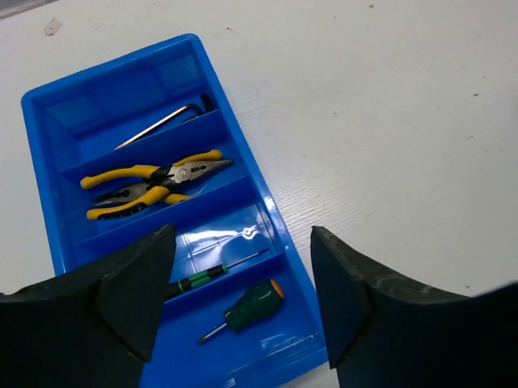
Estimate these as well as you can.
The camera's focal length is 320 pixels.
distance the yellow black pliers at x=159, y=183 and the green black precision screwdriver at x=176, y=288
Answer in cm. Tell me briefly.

Looks like 11.3 centimetres.

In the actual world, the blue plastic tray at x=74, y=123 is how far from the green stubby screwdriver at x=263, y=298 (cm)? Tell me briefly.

Somewhere around 30.0 centimetres.

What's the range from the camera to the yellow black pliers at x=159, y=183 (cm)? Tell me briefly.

Around 34.5 centimetres.

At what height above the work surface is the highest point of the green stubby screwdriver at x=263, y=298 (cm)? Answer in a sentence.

It reaches 3.9 centimetres.

